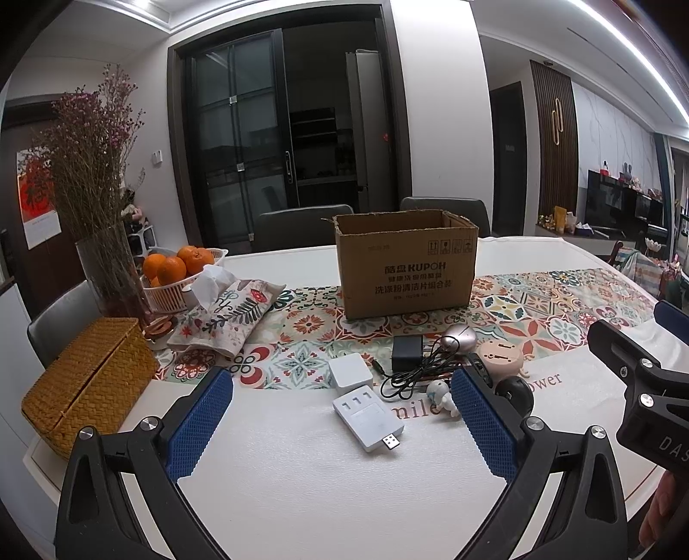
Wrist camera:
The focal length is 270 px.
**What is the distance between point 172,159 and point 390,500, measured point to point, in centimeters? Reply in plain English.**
Going straight from point 172,159 to point 390,500 covers 202.6 centimeters.

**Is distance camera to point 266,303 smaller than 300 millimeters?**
no

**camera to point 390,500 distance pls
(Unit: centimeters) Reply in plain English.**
The camera is separated from point 390,500 by 18.4 centimeters.

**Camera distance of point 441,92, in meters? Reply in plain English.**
The range from the camera to point 441,92 is 1.192 meters.

